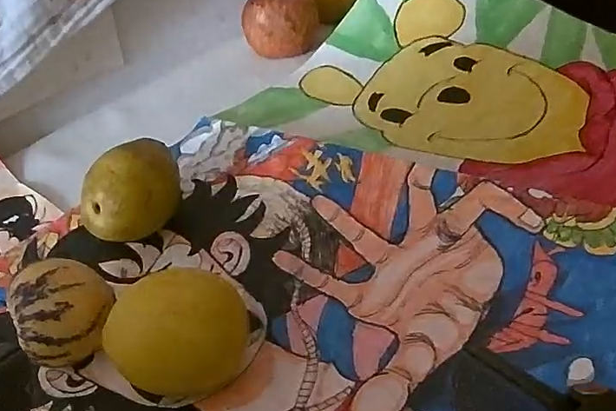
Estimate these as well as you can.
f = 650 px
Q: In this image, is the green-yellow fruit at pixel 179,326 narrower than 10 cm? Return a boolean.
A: true
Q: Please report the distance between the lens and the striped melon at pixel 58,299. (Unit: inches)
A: 11.2
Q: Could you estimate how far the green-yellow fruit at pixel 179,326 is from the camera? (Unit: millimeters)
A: 255
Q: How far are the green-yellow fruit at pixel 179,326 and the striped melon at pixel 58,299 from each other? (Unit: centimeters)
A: 6.6
